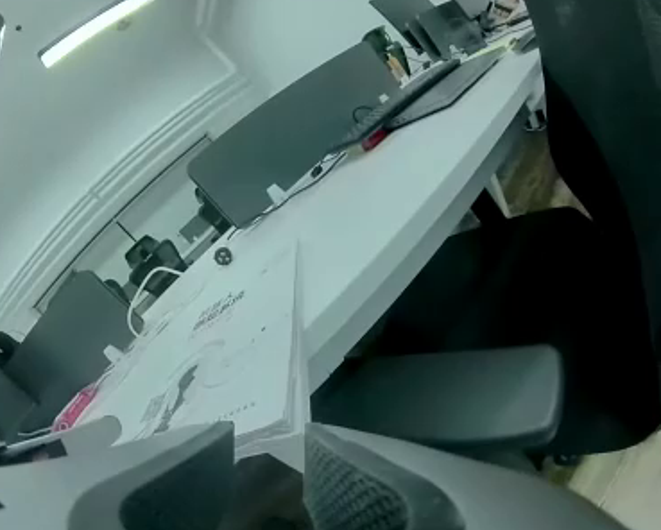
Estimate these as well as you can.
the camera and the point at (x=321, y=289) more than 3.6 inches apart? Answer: yes
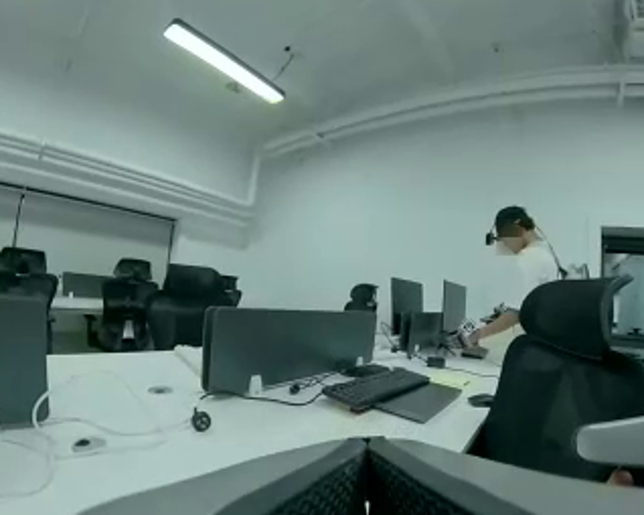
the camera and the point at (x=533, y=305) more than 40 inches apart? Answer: no
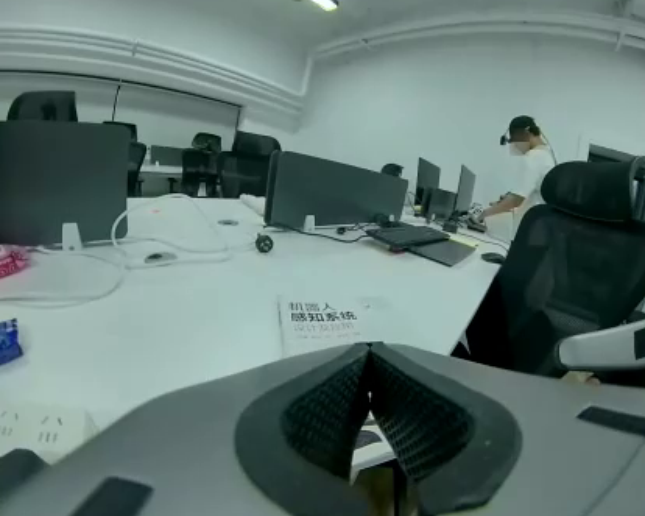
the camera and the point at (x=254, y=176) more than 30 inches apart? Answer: yes
